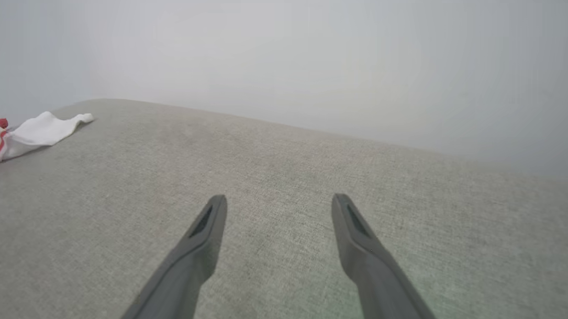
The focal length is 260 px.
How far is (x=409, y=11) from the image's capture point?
1.011ft

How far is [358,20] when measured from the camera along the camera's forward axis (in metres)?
0.34

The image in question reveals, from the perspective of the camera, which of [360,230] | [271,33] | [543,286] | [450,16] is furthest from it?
[271,33]

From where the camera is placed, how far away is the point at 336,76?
1.282 feet

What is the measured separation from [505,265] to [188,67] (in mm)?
537

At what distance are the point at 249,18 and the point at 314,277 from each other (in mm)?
385

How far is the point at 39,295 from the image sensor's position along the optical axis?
14.6 cm

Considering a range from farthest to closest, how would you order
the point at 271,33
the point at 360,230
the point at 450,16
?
the point at 271,33, the point at 450,16, the point at 360,230

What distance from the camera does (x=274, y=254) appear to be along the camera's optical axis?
0.16 metres

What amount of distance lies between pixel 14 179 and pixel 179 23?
35.0 centimetres

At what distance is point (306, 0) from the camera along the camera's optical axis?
0.35m

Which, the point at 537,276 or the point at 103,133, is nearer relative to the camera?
the point at 537,276

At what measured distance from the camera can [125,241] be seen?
17.5 centimetres

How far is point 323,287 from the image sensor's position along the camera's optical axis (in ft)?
0.47

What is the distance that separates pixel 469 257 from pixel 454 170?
9.1 centimetres

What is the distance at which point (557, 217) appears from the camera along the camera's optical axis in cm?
17.7

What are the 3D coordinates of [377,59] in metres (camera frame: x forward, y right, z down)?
(0.354, 0.126, -0.135)

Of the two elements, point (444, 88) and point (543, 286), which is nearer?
point (543, 286)

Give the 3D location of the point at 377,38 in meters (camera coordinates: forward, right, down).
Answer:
(0.339, 0.121, -0.157)

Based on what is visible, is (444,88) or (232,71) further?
(232,71)

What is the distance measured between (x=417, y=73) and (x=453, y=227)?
0.787 ft

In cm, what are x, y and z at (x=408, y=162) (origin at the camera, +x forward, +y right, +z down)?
(23.3, 11.0, 0.3)

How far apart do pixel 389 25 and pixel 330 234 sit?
0.28m
